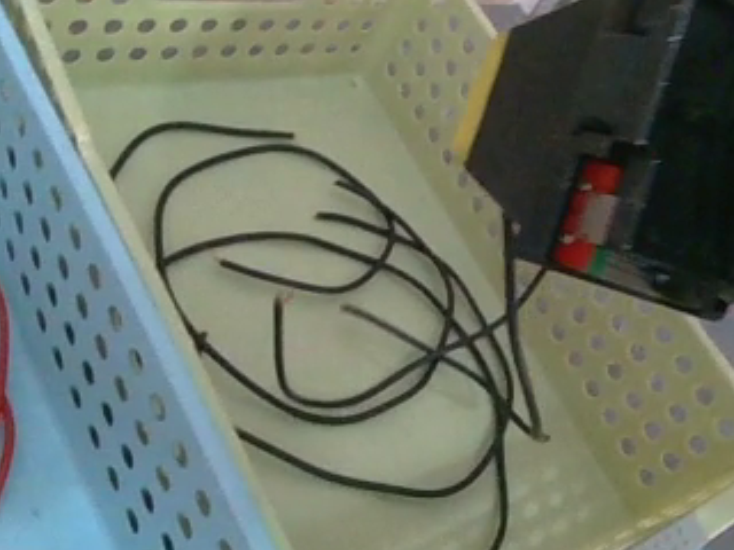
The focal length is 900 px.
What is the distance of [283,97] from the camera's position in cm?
44.8

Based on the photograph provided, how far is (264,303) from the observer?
374 mm

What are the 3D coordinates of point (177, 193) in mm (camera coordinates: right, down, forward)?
(-80, -35, 387)

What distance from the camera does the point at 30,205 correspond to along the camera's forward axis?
0.294 meters

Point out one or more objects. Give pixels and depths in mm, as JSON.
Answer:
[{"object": "light blue perforated basket", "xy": [90, 470], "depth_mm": 296}]

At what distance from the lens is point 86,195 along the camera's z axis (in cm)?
26.6

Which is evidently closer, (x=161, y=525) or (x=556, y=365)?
(x=161, y=525)

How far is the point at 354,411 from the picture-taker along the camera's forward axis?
1.192 ft

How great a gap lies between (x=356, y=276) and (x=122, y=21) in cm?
14.5

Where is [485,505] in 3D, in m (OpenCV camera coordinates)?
(0.048, 0.093, 0.363)

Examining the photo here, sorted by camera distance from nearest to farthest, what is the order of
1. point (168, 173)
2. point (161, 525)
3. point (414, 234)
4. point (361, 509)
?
1. point (161, 525)
2. point (361, 509)
3. point (168, 173)
4. point (414, 234)

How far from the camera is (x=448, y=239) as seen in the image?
0.440m

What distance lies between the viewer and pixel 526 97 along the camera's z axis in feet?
0.656

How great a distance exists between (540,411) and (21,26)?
259 mm

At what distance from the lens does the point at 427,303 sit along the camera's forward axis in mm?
412

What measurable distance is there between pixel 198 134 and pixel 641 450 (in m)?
0.240

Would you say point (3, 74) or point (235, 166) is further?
point (235, 166)

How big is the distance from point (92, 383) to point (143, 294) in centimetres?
4.6
